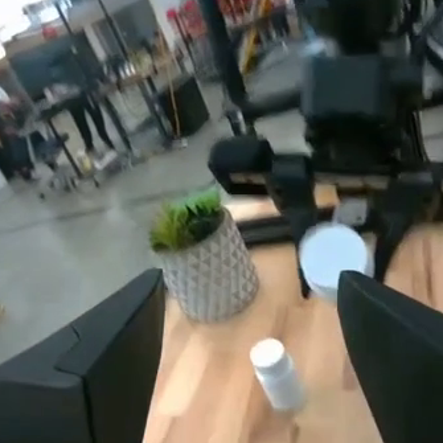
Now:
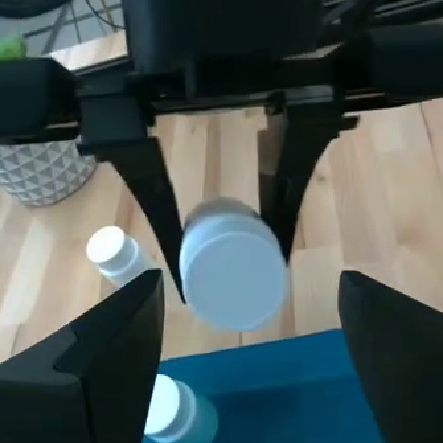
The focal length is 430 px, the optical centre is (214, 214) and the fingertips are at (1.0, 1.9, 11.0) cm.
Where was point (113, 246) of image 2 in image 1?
[274, 355]
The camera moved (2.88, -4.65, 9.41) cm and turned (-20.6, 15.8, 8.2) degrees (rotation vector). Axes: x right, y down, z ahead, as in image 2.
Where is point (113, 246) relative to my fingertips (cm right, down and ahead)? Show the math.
Same point in image 1: (274, 355)
Lens distortion: small
Without the rotation = (274, 355) rotated by (20.6, -15.8, -8.2) degrees = (161, 194)
Shift in y = 194 − 246 = -52 px
Pixels from centre = 194 − 214 = -20 px
Depth = (focal length × move down − pixels from centre × move ahead) ÷ shift = (430 × (-4.65) − (-20) × 9.41) ÷ (-52) = (-1999.5 − (-188.2)) ÷ (-52) = -1811.3 ÷ (-52) = 34.8 cm
Right of the camera = (x − centre x) × depth ÷ focal length = (113 − 214) × 34.8 ÷ 430 = -8.2 cm
Down from the camera = (y − centre y) × depth ÷ focal length = (246 − 214) × 34.8 ÷ 430 = 2.6 cm
Offset = (right, down, depth) − fingertips = (-8.2, 2.6, 34.8) − (1.0, 1.9, 11.0) = (-9.2, 0.7, 23.8) cm
Between the fingers? no
